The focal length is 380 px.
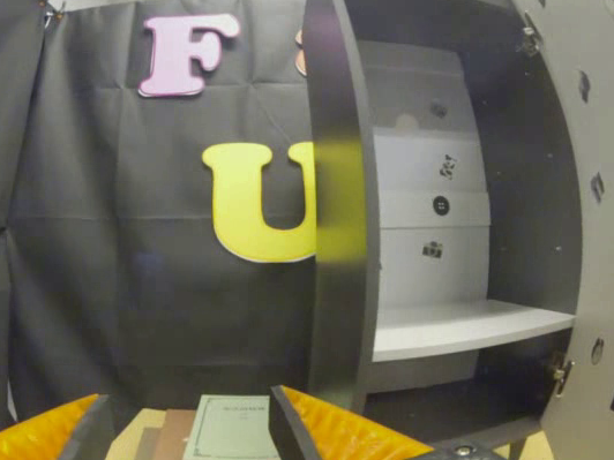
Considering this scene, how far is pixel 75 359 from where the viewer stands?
78.1 cm

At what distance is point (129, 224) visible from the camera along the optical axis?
83.9 centimetres

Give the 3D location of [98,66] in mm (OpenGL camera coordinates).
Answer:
(-583, 563, -863)

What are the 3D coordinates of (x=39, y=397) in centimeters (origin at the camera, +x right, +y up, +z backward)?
(-70.4, -57.3, -74.5)

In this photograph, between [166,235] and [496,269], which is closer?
[496,269]

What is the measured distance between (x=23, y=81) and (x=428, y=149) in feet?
3.63

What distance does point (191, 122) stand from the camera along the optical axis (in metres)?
0.90

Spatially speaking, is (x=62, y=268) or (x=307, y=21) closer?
(x=307, y=21)

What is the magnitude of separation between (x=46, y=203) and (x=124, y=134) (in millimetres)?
302

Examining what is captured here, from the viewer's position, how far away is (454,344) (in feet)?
1.41

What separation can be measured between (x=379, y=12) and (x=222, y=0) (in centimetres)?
66.9

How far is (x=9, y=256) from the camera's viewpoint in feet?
2.42

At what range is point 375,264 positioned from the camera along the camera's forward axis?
0.40m

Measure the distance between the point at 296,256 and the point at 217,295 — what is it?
0.22m

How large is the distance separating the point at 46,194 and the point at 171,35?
0.66 metres

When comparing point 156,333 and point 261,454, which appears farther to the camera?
point 156,333

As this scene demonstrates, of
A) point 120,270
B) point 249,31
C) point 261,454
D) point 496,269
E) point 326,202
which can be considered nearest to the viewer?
point 261,454

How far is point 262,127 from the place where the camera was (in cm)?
93.0

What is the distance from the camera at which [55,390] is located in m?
0.76

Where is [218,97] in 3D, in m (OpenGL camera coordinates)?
(-0.223, 0.411, -0.925)

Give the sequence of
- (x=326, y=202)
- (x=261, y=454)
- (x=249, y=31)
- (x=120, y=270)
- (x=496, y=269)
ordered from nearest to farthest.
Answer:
(x=261, y=454)
(x=326, y=202)
(x=496, y=269)
(x=120, y=270)
(x=249, y=31)

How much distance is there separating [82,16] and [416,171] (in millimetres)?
1166

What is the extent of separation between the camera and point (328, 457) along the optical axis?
0.320ft
